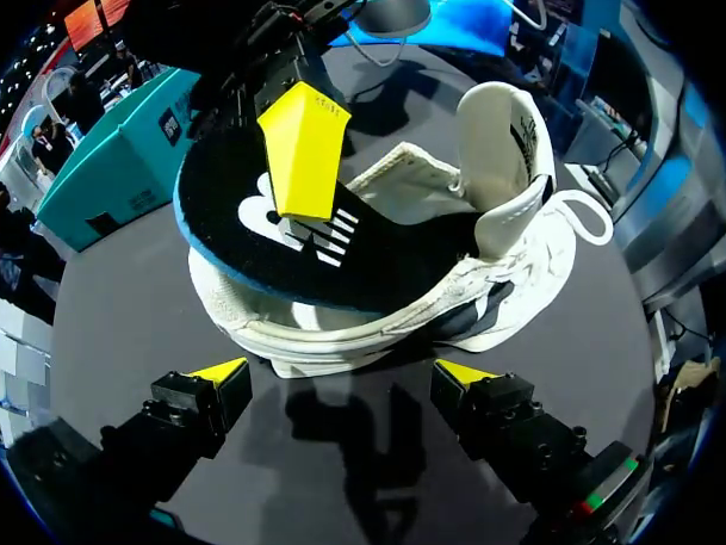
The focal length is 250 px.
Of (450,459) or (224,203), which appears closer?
(224,203)

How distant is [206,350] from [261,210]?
174 millimetres

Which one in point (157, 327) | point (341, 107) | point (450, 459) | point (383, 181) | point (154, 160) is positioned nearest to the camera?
point (341, 107)

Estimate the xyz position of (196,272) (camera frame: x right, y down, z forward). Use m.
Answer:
(-0.071, 0.000, 0.091)

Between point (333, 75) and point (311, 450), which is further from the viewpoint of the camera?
point (333, 75)

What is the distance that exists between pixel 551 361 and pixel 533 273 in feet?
0.324

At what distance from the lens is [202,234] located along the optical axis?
0.203 ft

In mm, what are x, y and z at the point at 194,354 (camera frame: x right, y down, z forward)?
(-152, 76, 184)

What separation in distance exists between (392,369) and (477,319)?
3.11 inches

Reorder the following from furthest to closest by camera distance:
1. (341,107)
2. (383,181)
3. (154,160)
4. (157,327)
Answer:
(154,160) → (157,327) → (383,181) → (341,107)

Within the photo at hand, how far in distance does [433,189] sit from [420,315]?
0.066 meters

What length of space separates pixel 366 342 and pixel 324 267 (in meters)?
0.040

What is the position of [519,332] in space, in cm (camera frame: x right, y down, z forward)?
(13.7, 5.2, 18.6)

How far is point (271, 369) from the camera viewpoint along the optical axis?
18.1 centimetres

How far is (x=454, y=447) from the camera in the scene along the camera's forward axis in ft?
0.491

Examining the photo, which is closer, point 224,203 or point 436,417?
point 224,203

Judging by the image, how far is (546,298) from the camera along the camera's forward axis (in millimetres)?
158

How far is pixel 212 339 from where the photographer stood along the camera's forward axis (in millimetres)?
191

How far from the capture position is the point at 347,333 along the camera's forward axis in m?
0.107

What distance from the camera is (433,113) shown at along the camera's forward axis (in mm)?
332

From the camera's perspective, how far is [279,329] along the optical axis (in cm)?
10.6

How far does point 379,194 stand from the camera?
0.126 m

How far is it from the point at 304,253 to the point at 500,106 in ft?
0.290
